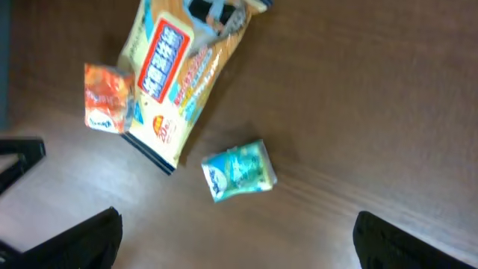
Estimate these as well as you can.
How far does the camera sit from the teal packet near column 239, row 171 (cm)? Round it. 26 cm
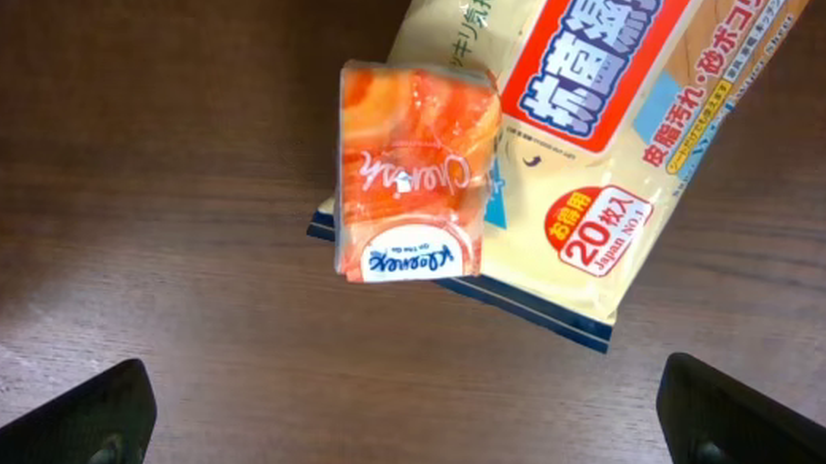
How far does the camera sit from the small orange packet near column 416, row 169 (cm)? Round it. 17 cm
